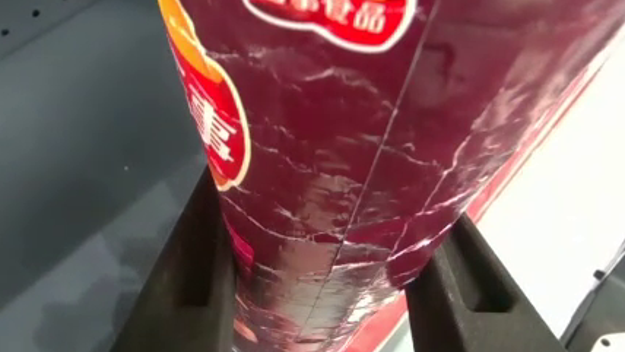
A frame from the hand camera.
The spot at pixel <609, 311> or the spot at pixel <295, 323>: which one is nearer the camera?
spot at pixel <295, 323>
Let me know the depth of the spot at pixel <140, 91>. In cm, please. Number only.
33.0
Depth reading at the spot at pixel <18, 230> in cm? Number only.
27.1
depth of the spot at pixel <168, 177>
In cm, please. Number only.
30.0
Depth of the spot at pixel <167, 119> from the viewer in cm? Number only.
32.1
How far back from the lens is the spot at pixel <307, 263> in cm? Number only.
7.3
Now find how far the spot at pixel <168, 177> is from the spot at pixel <609, 311>. In cm, please. Number only.
40.5
